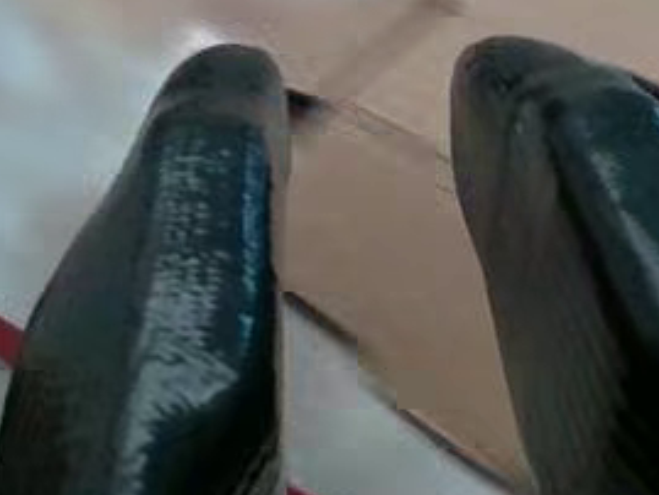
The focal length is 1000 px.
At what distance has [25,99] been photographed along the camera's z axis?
194 mm

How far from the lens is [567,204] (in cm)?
6.9

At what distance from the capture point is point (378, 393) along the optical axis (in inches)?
5.29

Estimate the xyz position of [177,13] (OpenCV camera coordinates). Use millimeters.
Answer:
(-33, -50, 210)

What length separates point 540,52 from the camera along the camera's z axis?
0.311 feet

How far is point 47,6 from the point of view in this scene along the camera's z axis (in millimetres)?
216

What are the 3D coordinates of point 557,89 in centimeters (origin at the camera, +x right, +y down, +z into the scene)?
(1.8, -1.2, 7.8)

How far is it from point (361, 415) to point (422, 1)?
0.089 metres

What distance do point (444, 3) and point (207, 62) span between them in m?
0.098

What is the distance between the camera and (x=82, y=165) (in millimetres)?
180

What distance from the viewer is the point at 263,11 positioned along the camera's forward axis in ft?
0.682

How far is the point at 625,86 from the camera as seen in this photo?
77 mm

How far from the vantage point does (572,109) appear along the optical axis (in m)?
0.075

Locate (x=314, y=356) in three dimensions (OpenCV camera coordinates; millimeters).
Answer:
(-2, 15, 141)
